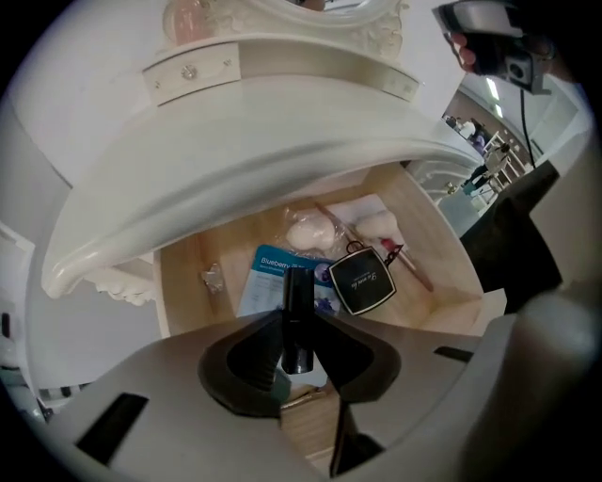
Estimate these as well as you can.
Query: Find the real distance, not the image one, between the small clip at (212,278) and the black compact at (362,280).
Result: The distance is about 180 millimeters.
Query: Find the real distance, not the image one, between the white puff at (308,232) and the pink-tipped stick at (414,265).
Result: The distance is about 161 millimeters.
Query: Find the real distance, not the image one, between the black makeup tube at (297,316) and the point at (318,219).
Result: The distance is about 110 millimeters.
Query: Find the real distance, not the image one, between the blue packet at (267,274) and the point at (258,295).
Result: The distance is about 27 millimeters.
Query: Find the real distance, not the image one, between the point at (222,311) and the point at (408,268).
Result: The distance is about 252 millimeters.
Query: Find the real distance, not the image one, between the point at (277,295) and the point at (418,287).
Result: The distance is about 193 millimeters.
